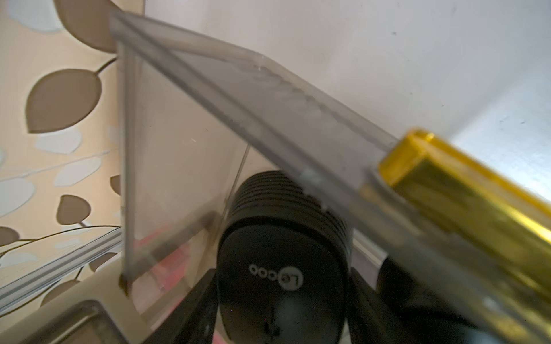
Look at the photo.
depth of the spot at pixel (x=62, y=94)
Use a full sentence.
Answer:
The distance from the camera to the spot at pixel (x=62, y=94) is 10.4 inches.
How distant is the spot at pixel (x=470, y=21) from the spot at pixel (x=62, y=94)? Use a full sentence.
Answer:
The straight-line distance between the spot at pixel (x=62, y=94) and the spot at pixel (x=470, y=21) is 17.4 inches.
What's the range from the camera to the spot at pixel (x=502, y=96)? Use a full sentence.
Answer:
The camera's distance to the spot at pixel (x=502, y=96) comes out to 4.8 inches.
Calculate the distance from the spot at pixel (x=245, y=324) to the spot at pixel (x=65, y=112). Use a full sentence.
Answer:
The spot at pixel (x=245, y=324) and the spot at pixel (x=65, y=112) sit about 14.9 inches from each other.
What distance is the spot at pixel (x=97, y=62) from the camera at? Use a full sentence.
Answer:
The range from the camera to the spot at pixel (x=97, y=62) is 10.8 inches.
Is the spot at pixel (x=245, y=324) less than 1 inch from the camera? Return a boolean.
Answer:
False
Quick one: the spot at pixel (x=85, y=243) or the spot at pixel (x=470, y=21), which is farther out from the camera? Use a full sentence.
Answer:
Between the spot at pixel (x=85, y=243) and the spot at pixel (x=470, y=21), the one that lies farther from the camera is the spot at pixel (x=85, y=243).
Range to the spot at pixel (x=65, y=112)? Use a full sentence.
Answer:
The range from the camera to the spot at pixel (x=65, y=112) is 11.0 inches.
